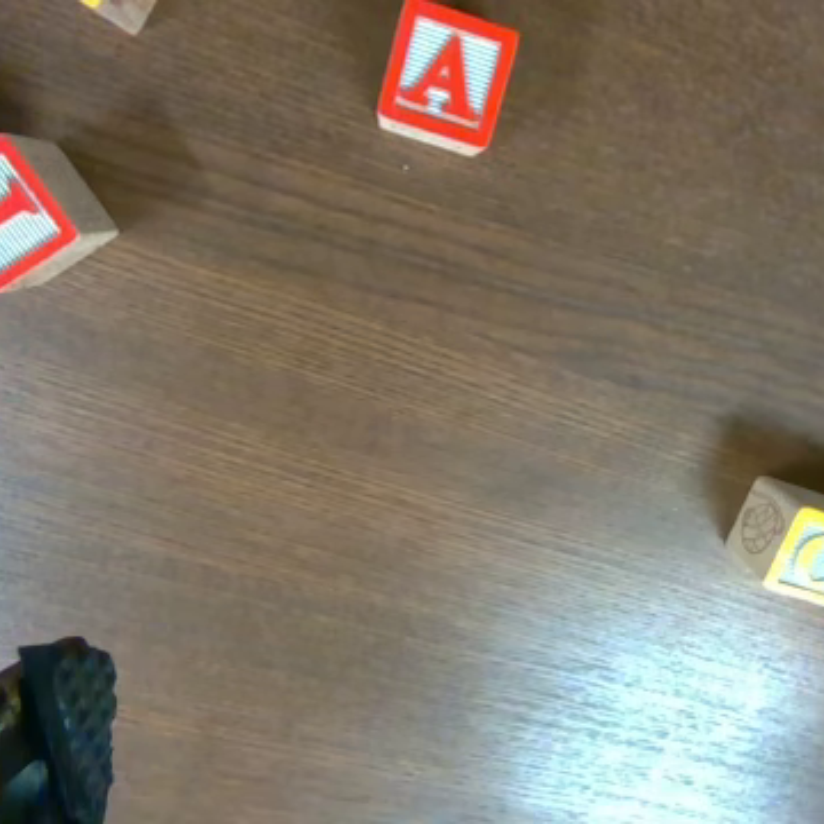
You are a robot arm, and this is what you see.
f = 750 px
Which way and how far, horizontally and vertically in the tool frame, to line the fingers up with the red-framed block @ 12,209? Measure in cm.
It's 11.7 centimetres left and 3.7 centimetres up in the gripper's frame.
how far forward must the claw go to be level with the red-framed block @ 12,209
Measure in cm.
Roughly 11.9 centimetres.
